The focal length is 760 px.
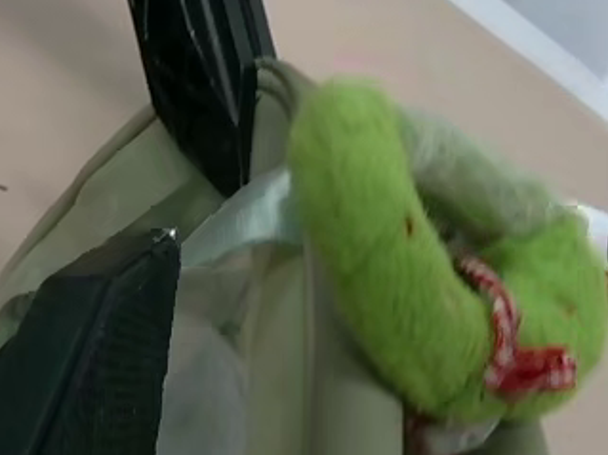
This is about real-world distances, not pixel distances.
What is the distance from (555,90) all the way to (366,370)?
76.7 cm

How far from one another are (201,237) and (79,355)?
7.4cm

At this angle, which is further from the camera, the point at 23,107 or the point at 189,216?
the point at 23,107

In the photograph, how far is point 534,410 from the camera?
0.387ft

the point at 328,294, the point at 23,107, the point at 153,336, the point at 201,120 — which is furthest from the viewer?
the point at 23,107

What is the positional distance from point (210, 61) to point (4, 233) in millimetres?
136

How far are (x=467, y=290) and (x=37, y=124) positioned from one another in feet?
0.778

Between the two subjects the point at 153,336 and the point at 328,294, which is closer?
the point at 153,336

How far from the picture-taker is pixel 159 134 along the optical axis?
0.186 m

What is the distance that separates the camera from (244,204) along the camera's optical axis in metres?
0.137

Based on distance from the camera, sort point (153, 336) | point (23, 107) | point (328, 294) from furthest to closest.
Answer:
point (23, 107)
point (328, 294)
point (153, 336)

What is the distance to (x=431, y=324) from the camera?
4.33 inches

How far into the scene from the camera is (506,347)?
114mm

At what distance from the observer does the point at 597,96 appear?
0.893 meters

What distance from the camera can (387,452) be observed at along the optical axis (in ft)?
0.356

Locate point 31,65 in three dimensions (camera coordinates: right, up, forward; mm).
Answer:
(-115, 69, 318)

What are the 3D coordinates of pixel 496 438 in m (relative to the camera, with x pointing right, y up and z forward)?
(0.031, -0.034, 0.122)

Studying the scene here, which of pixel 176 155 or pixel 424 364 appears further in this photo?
pixel 176 155

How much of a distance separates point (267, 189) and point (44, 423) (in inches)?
3.04

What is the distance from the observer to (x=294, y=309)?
0.121 m

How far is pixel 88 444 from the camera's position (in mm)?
69

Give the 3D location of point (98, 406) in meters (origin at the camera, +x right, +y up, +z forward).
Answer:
(-0.019, -0.017, 0.071)
